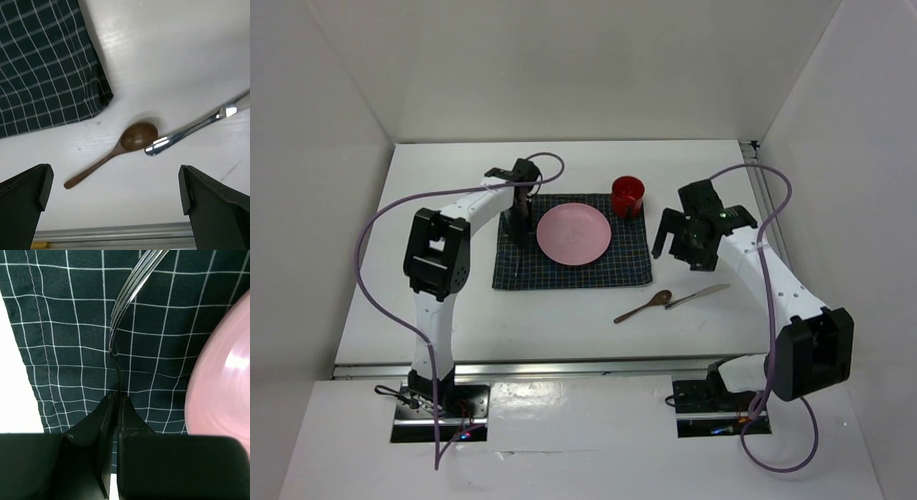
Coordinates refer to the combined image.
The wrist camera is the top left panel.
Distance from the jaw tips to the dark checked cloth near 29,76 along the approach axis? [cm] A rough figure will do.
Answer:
14
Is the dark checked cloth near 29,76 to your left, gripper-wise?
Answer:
yes
